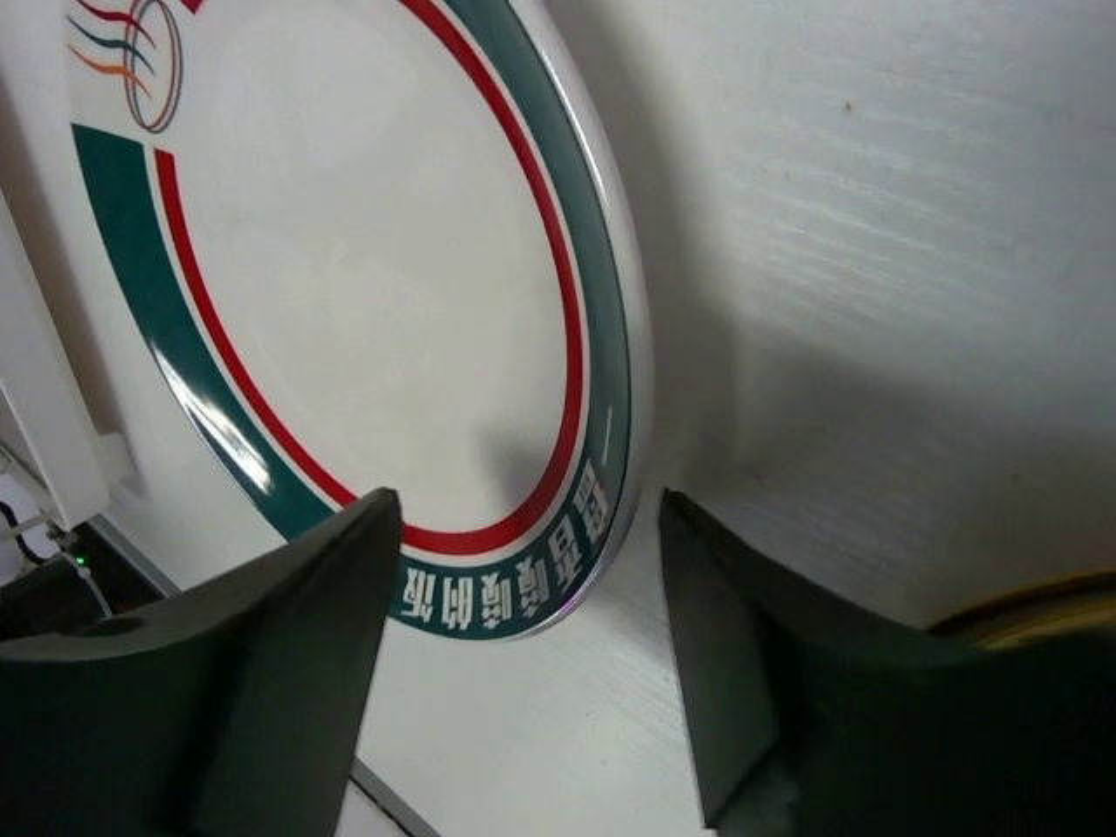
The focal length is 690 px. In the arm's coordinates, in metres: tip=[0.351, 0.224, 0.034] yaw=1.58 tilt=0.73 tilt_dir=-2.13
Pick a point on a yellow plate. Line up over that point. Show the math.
Yellow plate: pixel (1031, 611)
Going straight down, the gripper lands at: (557, 484)
Offset right in the image ≈ 0.091 m
Offset up in the image ≈ 0.011 m (measured in the arm's xy plane; from this camera angle, the point appears below the landing spot)
Image right, in the arm's axes = (cos(yaw), sin(yaw)) = (cos(1.58), sin(1.58)) = (-0.009, 1.000)
Image up, in the arm's axes = (-sin(yaw), cos(yaw)) = (-1.000, -0.009)
Move = offset right × image right + offset up × image up = 0.091 × (-0.009, 1.000) + 0.011 × (-1.000, -0.009) = (-0.012, 0.091) m
Goal = tip + move = (0.351, 0.224) + (-0.012, 0.091) = (0.339, 0.315) m
Distance to move = √((-0.012)² + 0.091²) = 0.092 m
Lined up before moving (within 0.02 m)? 0.092 ≥ 0.02, so no
